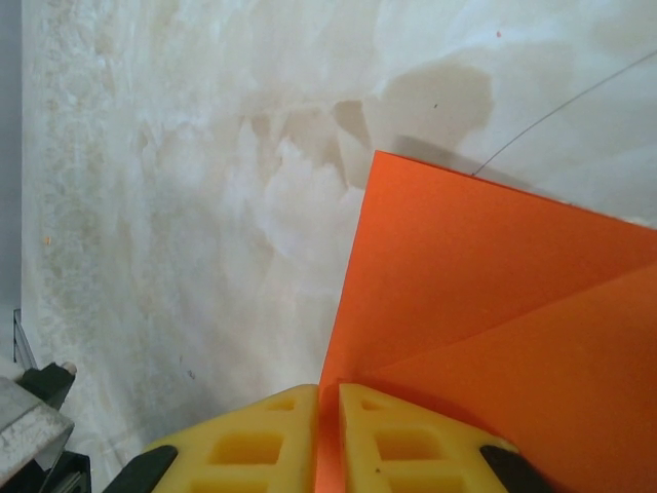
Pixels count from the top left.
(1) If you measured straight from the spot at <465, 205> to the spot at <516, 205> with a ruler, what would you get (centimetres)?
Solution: My estimate is 0.9 cm.
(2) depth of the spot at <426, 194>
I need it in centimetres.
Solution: Depth: 7.6 cm.
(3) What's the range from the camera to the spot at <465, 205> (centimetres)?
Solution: Maybe 7.1 cm.
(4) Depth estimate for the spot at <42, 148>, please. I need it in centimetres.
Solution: Depth: 35.7 cm.
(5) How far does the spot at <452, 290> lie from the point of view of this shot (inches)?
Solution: The camera is 2.9 in from the spot at <452, 290>.
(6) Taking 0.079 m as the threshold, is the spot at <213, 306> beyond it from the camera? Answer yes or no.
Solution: yes
